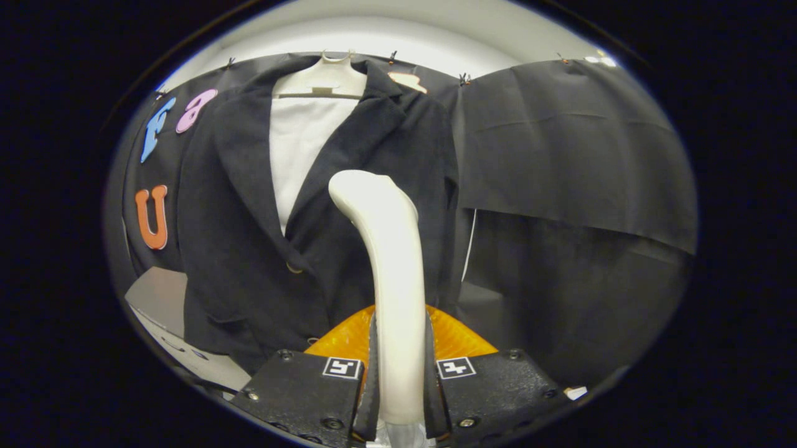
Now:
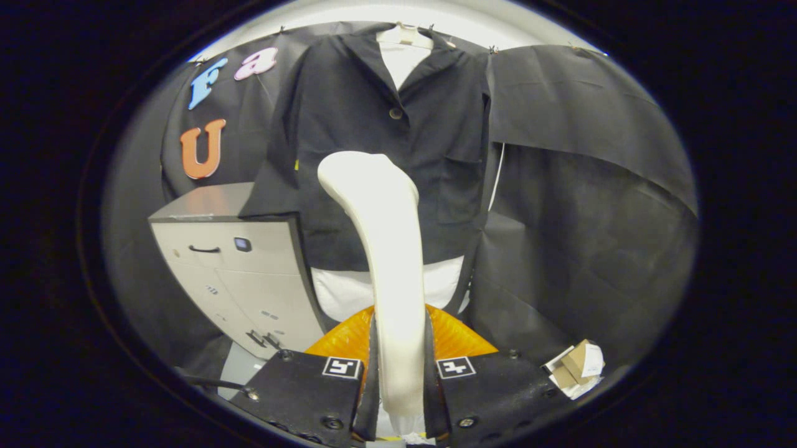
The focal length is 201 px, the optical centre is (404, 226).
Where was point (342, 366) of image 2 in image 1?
on the gripper
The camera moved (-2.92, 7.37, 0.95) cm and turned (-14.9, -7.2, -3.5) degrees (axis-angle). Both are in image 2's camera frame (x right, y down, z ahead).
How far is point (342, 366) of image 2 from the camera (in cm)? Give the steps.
Match in image 1: it moves with the camera, so can't triangulate
Depth by eye ≈ 5.8 cm
